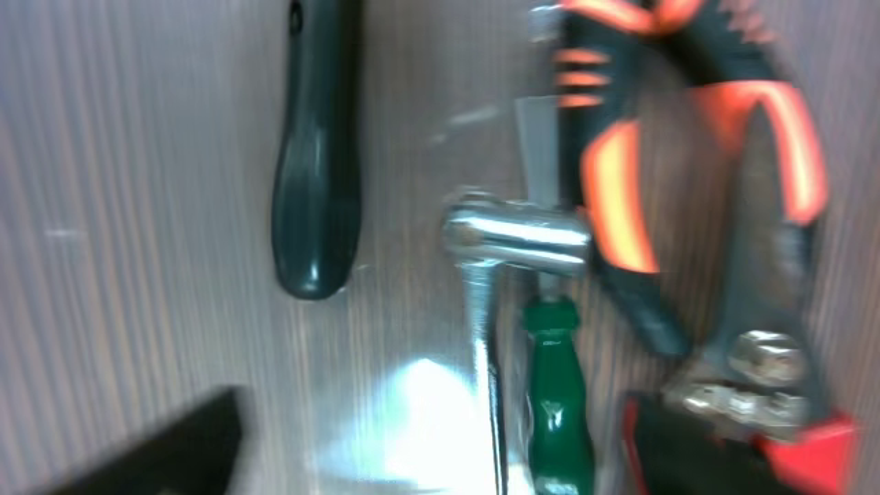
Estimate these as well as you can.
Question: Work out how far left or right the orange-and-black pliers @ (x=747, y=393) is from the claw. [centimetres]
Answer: 7.7 right

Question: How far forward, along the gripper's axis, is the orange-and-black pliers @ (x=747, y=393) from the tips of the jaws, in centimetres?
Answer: 1.3

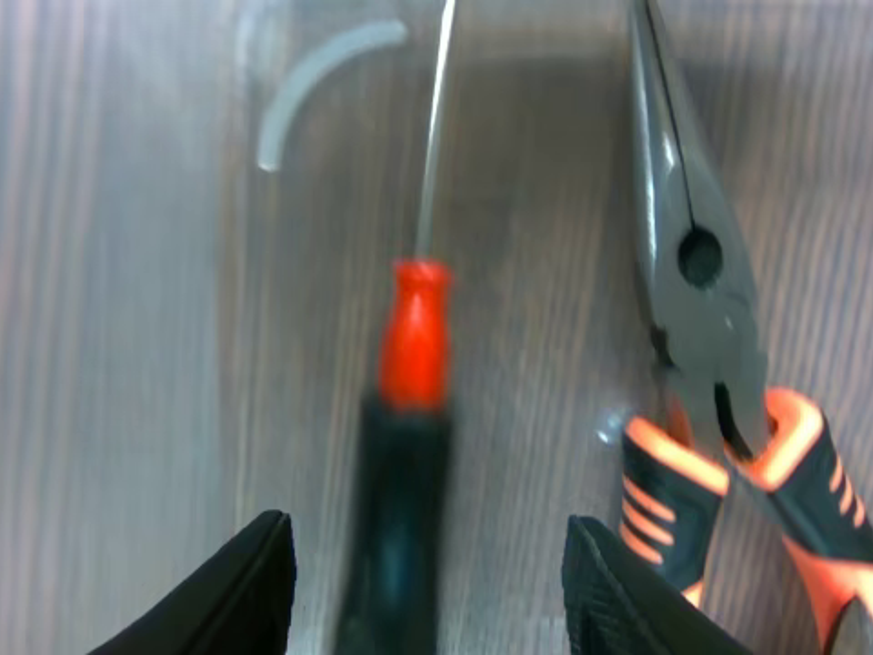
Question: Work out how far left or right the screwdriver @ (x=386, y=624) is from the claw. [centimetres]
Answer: 0.9 left

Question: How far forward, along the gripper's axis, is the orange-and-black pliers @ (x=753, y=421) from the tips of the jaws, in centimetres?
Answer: 1.7

